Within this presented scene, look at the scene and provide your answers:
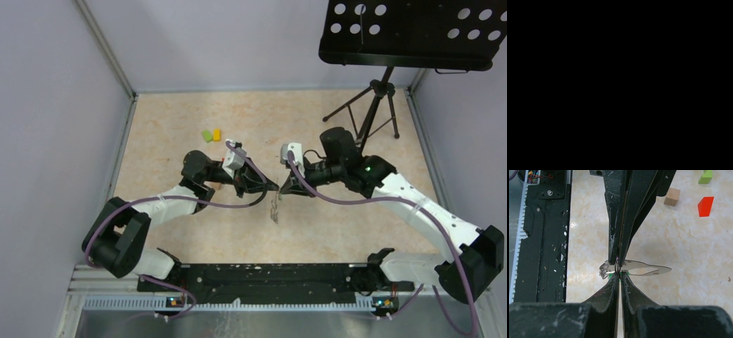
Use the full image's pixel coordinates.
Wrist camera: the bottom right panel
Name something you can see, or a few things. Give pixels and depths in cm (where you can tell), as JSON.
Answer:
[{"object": "red block", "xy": [705, 206], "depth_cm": 36.5}, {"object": "keyring", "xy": [617, 262]}, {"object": "wooden cube", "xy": [671, 196], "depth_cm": 36.4}]

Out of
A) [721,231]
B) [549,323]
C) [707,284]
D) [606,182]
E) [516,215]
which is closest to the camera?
[549,323]

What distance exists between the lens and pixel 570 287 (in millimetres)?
357

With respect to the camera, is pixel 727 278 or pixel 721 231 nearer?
pixel 727 278

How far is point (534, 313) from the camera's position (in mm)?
33

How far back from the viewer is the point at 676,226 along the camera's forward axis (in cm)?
37.8

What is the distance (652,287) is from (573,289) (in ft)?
0.611

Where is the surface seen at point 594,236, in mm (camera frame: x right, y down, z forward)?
(-67, -44, 384)

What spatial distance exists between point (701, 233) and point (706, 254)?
2.10 inches

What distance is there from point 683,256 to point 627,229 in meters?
0.290

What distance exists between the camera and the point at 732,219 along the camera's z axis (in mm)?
375

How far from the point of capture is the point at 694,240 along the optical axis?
36.7cm

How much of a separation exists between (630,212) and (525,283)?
14.02 inches

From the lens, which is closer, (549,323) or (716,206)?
(549,323)

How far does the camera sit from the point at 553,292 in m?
0.354

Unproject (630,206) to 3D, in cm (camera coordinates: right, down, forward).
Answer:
(0.6, -3.2, 10.3)

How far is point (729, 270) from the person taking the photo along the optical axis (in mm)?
347

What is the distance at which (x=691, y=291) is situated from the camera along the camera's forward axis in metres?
0.341
